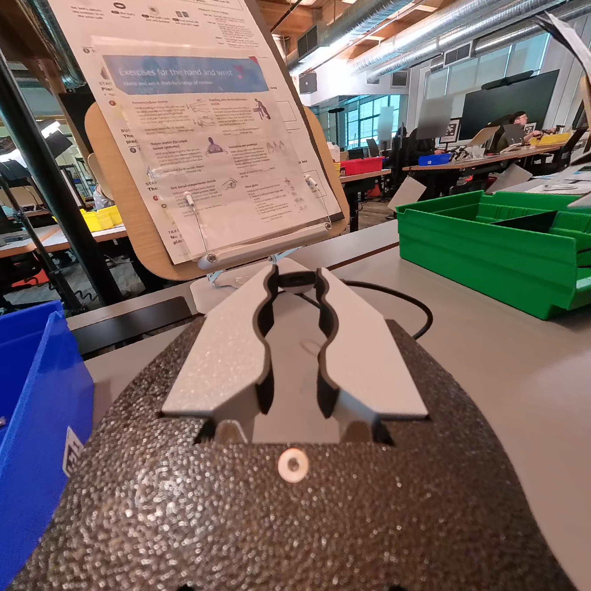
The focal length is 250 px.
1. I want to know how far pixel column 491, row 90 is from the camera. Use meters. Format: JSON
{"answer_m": 4.802}
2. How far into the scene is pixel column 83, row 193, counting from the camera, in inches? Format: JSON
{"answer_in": 148.5}
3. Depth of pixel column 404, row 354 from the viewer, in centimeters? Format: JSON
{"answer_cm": 8.0}
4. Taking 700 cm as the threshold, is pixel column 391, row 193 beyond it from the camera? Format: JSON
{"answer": false}
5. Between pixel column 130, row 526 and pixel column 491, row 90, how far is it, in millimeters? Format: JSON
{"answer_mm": 7302}
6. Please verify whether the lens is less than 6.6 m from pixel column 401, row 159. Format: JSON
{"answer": true}
